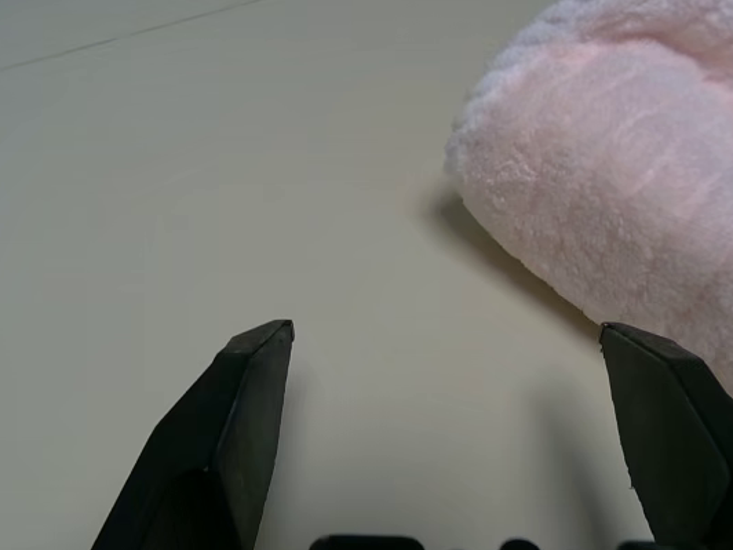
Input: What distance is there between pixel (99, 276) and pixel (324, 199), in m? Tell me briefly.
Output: The vector from pixel (99, 276) to pixel (324, 199) has a length of 0.087 meters.
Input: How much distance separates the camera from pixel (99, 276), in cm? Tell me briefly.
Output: The z-distance from the camera to pixel (99, 276) is 19.9 centimeters.
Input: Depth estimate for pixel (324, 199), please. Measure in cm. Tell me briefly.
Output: From the lens, pixel (324, 199) is about 22.2 centimeters away.
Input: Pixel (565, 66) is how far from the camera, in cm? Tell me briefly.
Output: The depth of pixel (565, 66) is 16.2 centimeters.
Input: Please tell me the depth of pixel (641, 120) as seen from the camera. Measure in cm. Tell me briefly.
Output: Looking through the camera, pixel (641, 120) is about 15.1 centimeters away.
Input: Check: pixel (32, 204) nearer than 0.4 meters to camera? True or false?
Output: true
